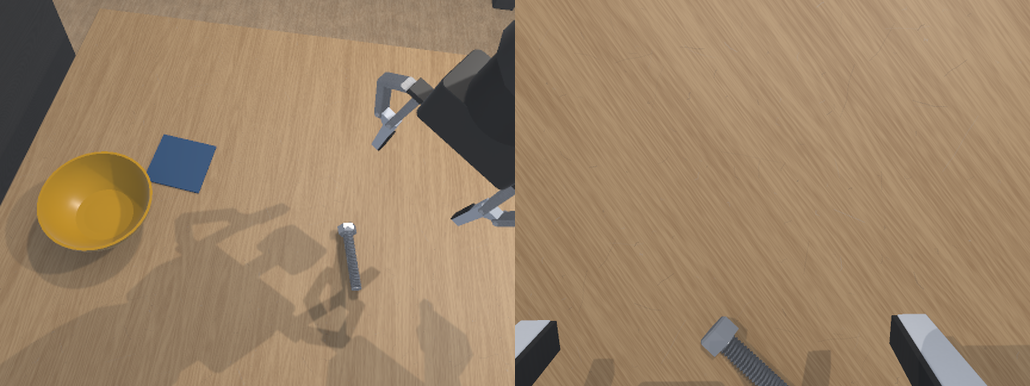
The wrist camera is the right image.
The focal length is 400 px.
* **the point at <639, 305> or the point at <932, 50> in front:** The point at <932, 50>.
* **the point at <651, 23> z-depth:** 8.5 in.
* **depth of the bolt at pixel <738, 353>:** 8.4 in.
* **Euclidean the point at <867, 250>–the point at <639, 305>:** 5.3 in.
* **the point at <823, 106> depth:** 8.2 in.
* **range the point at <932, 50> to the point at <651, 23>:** 5.8 in.
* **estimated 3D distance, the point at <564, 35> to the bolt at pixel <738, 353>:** 7.8 in.
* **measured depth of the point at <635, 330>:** 9.3 in.
